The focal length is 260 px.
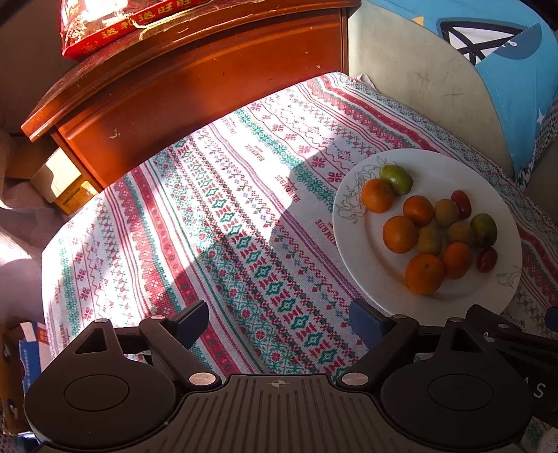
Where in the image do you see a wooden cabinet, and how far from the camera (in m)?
(195, 80), 0.268 m

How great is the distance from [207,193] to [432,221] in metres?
0.227

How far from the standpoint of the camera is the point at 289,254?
22.6 cm

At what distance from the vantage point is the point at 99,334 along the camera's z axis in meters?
0.076

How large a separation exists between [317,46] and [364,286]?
35.0 cm

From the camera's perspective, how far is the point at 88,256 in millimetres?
257

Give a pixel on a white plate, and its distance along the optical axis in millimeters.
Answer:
(435, 163), 246 millimeters

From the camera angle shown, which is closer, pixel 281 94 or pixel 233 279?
pixel 233 279

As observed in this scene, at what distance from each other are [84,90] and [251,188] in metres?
0.227

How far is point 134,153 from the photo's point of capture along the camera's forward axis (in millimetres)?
295

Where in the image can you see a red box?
(115,24)

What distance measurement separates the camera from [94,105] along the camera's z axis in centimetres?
21.5

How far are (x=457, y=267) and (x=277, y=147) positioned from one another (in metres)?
0.227

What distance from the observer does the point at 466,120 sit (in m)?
0.245

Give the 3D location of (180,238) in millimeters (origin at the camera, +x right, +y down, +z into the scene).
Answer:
(-99, -2, 247)

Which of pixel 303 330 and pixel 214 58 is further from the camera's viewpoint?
pixel 214 58

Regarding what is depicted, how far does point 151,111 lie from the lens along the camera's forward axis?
268 millimetres

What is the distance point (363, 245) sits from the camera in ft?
0.692

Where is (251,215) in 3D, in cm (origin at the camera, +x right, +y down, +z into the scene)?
(-2.7, -2.5, 25.0)

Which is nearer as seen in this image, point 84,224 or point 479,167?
point 479,167
